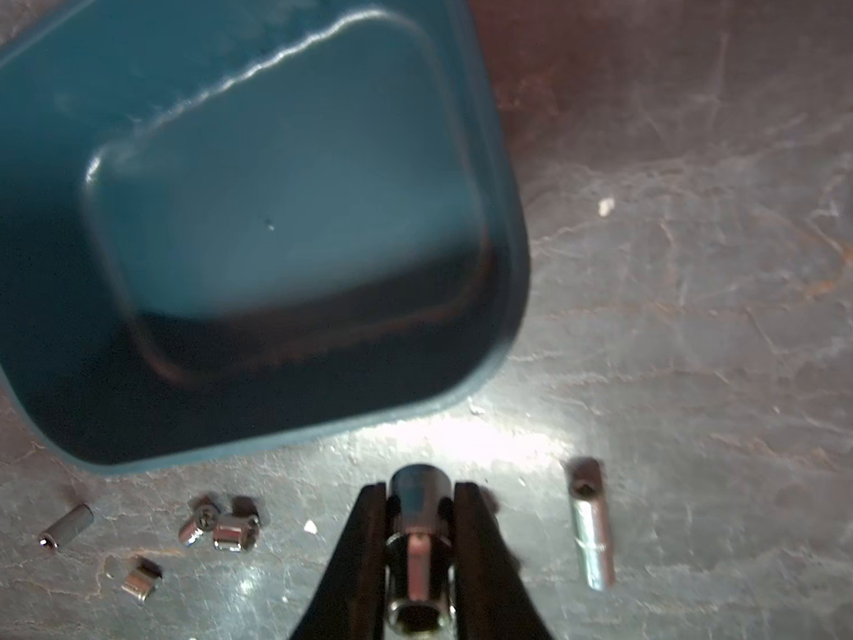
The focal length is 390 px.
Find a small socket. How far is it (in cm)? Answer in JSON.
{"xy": [236, 530], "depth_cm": 24.2}
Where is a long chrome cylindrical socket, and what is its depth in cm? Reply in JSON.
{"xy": [74, 522], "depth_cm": 28.5}
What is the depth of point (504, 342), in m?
0.124
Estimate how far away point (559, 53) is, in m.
0.161
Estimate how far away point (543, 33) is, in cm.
16.1
